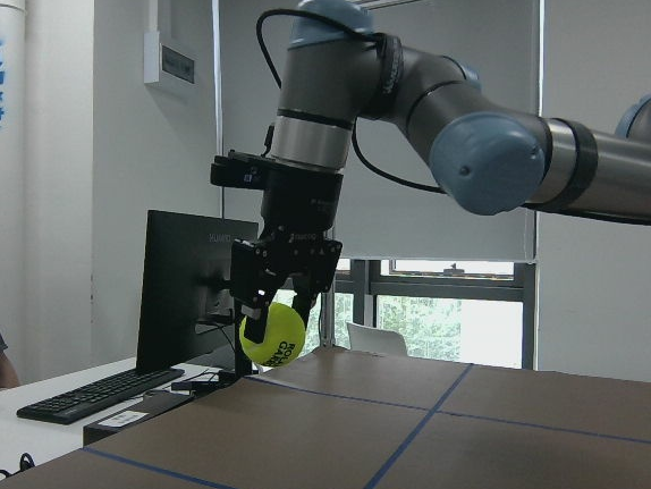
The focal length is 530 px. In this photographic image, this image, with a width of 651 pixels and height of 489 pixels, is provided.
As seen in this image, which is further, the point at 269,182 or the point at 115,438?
the point at 115,438

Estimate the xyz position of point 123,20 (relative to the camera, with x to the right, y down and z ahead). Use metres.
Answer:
(-0.909, -1.003, 2.379)

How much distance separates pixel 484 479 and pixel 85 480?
0.488 m

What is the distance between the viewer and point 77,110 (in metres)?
2.241

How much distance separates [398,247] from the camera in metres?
2.665

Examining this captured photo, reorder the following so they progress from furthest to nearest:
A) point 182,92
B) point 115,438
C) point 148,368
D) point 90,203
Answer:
point 182,92, point 90,203, point 148,368, point 115,438

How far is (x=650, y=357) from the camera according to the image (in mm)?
2154

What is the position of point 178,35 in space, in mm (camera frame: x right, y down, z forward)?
(-754, -1071, 2721)

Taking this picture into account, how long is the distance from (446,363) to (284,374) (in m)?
0.397

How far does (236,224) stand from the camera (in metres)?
1.338

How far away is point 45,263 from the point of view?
2299 mm

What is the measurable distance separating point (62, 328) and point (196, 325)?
1.408 meters

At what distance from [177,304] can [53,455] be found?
34.6cm

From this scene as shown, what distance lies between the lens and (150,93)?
8.323 feet

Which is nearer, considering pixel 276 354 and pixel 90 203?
pixel 276 354

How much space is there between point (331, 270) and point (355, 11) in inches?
10.21

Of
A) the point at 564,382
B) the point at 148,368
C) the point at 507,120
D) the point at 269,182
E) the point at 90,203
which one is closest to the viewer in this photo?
the point at 507,120

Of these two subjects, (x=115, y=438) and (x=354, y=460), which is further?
(x=115, y=438)

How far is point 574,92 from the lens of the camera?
2.261 meters

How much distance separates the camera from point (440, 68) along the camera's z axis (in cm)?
47.5

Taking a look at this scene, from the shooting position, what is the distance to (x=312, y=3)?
1.528 ft

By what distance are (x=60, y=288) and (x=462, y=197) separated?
88.39 inches

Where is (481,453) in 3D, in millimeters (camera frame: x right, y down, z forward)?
(217, 291, 728)
